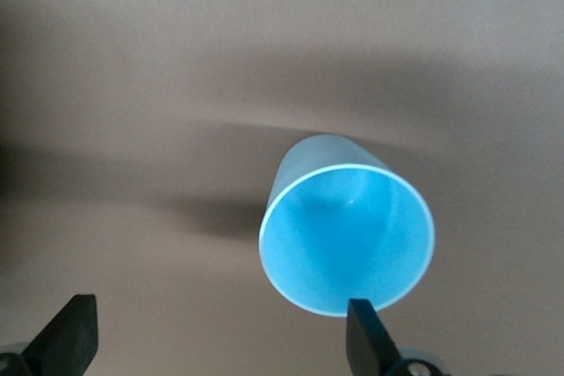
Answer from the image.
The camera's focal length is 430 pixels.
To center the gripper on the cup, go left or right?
Right.
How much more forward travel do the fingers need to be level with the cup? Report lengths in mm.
About 93 millimeters.
